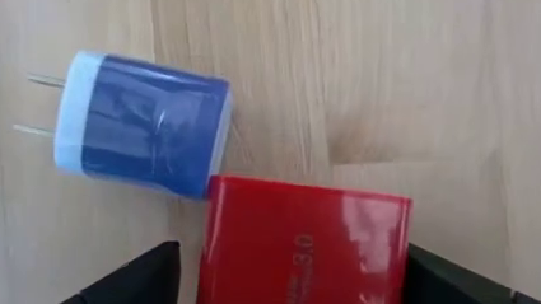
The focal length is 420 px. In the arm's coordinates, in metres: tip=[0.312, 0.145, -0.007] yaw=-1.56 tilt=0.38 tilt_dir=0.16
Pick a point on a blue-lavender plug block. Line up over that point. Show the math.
Blue-lavender plug block: at (144, 112)
Spot straight below the gripper: (290, 259)
Offset right in the picture ≈ -0.032 m
Offset up in the picture ≈ 0.034 m
Picture right, in the arm's axes = (cos(yaw), sin(yaw)) = (cos(-1.56), sin(-1.56)) = (0.011, -1.000)
Picture up, in the arm's axes = (-sin(yaw), cos(yaw)) = (1.000, 0.011)
Move = offset right * picture right + offset up * picture up = -0.032 * (0.011, -1.000) + 0.034 * (1.000, 0.011) = (0.034, 0.032) m
Target = tip + move = (0.312, 0.145) + (0.034, 0.032) = (0.346, 0.177) m
Length of the move = sqrt(0.034^2 + 0.032^2) = 0.047 m
Already lined up (within 0.02 m)? 0.047 >= 0.02, so no
